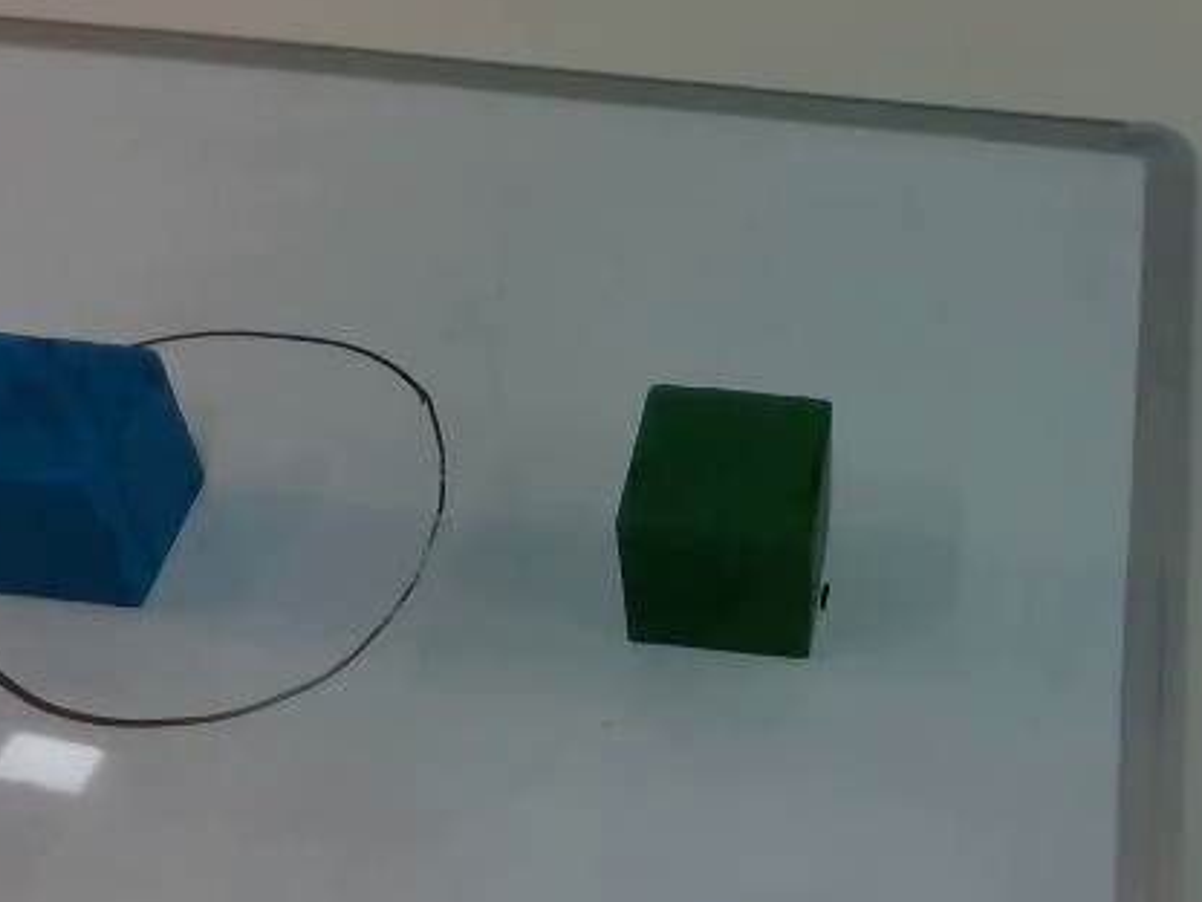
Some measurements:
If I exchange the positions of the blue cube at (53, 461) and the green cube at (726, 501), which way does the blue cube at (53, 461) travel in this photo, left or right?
Right
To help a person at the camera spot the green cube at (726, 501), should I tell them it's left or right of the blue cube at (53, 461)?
Right
